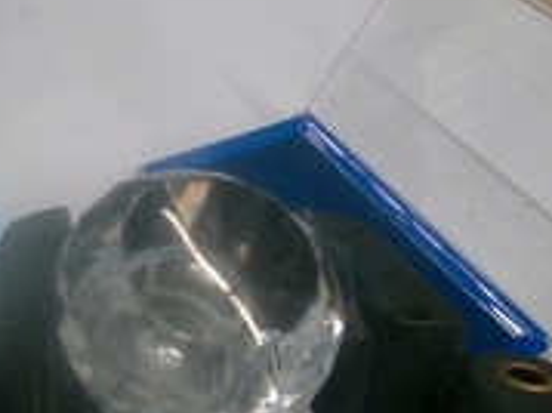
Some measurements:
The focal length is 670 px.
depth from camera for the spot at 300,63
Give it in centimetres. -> 36.4 centimetres
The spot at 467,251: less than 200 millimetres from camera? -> nope
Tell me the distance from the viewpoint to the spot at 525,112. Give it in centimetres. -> 26.4 centimetres
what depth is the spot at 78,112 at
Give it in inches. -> 11.6 inches
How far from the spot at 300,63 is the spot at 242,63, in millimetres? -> 32 millimetres
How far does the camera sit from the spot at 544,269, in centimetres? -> 29.7 centimetres
